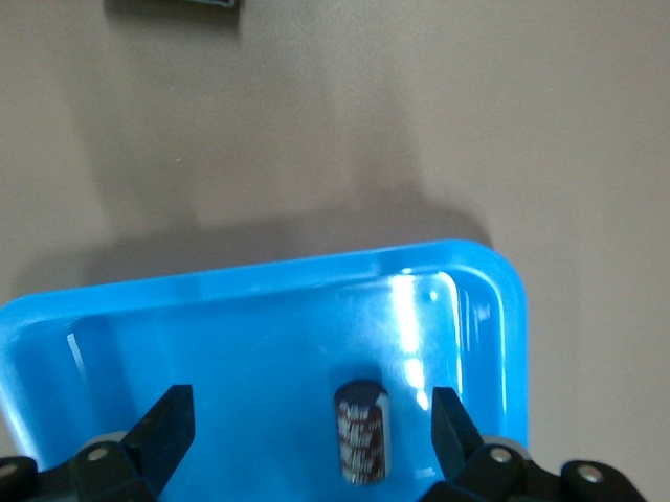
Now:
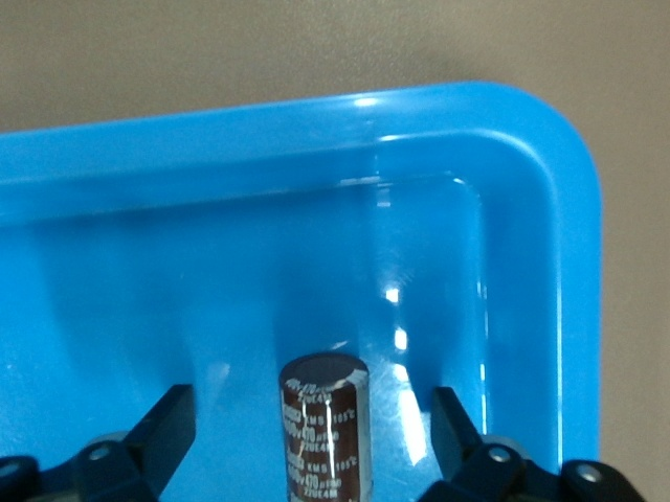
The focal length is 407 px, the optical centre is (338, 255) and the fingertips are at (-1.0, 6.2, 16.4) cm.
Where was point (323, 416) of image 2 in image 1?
[362, 425]
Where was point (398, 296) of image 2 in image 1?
[406, 344]
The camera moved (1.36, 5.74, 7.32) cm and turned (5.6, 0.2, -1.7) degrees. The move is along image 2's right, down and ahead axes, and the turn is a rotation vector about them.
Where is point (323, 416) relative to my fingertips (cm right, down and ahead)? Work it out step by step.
In image 1: (362, 425)
Lens distortion: small
Without the rotation = (362, 425) rotated by (-5.6, -0.2, 1.7) degrees = (356, 474)
Parallax in y = 474 - 416 = 58 px
Pixels from centre = 474 - 255 = 219 px
Depth = (focal length * move down - pixels from centre * move ahead) / parallax = (407 * 5.74 - 219 * 7.32) / 58 = (2336.18 - 1603.08) / 58 = 733.1 / 58 = 12.6 cm
Right of the camera = (x - centre x) * depth / focal length = (323 - 338) * 12.6 / 407 = -0.5 cm
Down from the camera = (y - centre y) * depth / focal length = (416 - 255) * 12.6 / 407 = 5.0 cm
Offset = (right, down, depth) - fingertips = (-0.5, 5.0, 12.6) - (-1.0, 6.2, 16.4) = (0.5, -1.2, -3.8) cm
Between the fingers? maybe
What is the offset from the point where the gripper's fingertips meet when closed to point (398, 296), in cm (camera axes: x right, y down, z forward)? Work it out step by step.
In image 1: (406, 344)
Lens distortion: small
Without the rotation = (406, 344) rotated by (-5.6, -0.2, 1.7) degrees = (403, 389)
Parallax in y = 389 - 296 = 93 px
Pixels from centre = 389 - 255 = 134 px
Depth = (focal length * move down - pixels from centre * move ahead) / parallax = (407 * 5.74 - 134 * 7.32) / 93 = (2336.18 - 980.88) / 93 = 1355.3 / 93 = 14.6 cm
Right of the camera = (x - centre x) * depth / focal length = (398 - 338) * 14.6 / 407 = 2.2 cm
Down from the camera = (y - centre y) * depth / focal length = (296 - 255) * 14.6 / 407 = 1.5 cm
Offset = (right, down, depth) - fingertips = (2.2, 1.5, 14.6) - (-1.0, 6.2, 16.4) = (3.2, -4.7, -1.8) cm
Between the fingers? no
